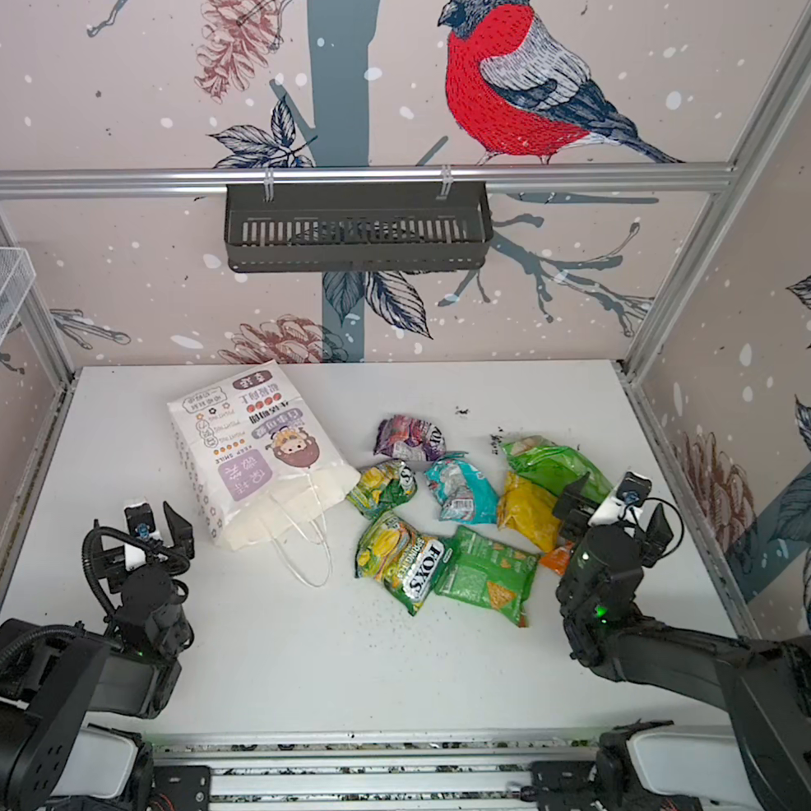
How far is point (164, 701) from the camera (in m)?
0.682
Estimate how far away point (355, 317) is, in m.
1.189
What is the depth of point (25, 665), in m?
0.511
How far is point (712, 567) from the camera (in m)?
0.987
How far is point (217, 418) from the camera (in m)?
1.002
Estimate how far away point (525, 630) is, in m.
0.877
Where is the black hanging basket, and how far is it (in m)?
(264, 230), 0.950 m
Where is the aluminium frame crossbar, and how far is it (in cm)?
(440, 182), 91.6 cm
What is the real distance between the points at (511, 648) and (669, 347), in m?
0.700
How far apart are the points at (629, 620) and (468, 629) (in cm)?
25.5
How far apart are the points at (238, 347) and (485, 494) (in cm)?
57.2
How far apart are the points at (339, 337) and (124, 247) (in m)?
0.440
